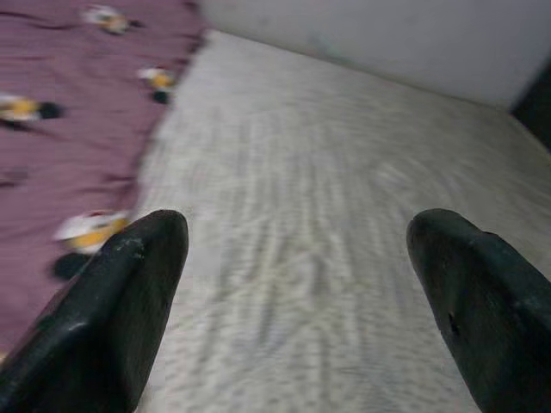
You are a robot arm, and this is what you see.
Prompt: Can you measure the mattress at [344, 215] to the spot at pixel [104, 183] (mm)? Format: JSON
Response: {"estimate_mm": 405}

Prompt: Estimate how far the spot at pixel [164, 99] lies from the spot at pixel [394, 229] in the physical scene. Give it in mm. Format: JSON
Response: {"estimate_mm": 546}

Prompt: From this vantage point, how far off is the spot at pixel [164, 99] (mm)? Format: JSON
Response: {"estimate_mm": 754}

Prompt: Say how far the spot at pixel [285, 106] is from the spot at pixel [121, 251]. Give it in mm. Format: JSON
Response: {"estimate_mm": 870}

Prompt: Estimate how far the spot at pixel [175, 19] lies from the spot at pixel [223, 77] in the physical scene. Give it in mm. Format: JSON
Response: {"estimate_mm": 230}

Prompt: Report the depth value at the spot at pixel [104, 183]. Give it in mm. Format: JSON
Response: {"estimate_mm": 522}

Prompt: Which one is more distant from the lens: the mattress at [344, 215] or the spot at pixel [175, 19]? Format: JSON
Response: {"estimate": "spot at pixel [175, 19]"}

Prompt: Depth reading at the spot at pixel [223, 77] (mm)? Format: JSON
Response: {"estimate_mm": 919}

